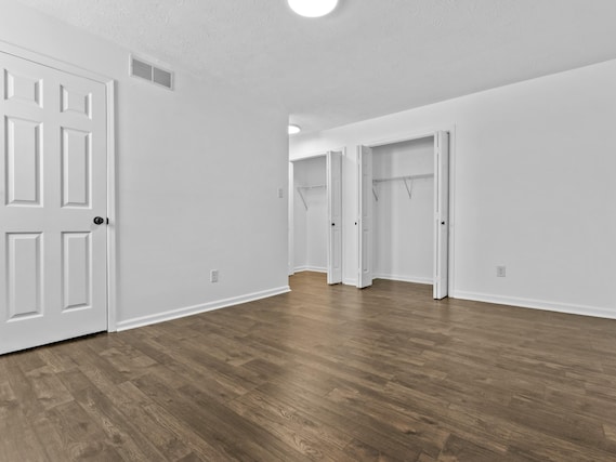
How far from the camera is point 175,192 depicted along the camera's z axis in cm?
331

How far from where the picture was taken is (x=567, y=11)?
251 centimetres

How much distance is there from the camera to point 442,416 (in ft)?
5.23

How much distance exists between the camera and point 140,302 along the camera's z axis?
3038 mm

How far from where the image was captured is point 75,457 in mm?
1302

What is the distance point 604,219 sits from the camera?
336 centimetres

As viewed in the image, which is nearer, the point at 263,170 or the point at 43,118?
the point at 43,118

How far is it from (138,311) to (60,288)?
2.18 feet

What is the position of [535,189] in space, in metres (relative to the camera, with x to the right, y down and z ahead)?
(2.56, -0.46, 3.72)

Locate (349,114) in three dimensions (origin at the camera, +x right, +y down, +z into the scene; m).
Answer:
(0.60, -1.73, 4.83)

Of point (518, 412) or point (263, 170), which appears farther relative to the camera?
point (263, 170)

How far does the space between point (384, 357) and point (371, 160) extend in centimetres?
370

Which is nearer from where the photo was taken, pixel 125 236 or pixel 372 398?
pixel 372 398

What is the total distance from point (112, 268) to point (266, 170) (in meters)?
2.21

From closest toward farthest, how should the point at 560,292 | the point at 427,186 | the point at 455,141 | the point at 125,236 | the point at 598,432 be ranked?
the point at 598,432 < the point at 125,236 < the point at 560,292 < the point at 455,141 < the point at 427,186

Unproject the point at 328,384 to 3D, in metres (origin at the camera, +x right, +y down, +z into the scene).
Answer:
(0.12, 0.90, 1.91)

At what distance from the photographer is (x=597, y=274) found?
11.2ft

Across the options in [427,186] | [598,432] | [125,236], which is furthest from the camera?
[427,186]

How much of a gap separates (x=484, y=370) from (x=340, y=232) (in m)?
3.47

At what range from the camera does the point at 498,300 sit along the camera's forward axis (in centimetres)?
393

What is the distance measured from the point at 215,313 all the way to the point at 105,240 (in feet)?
4.24

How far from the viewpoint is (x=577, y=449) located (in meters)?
1.37

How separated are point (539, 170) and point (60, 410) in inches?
183
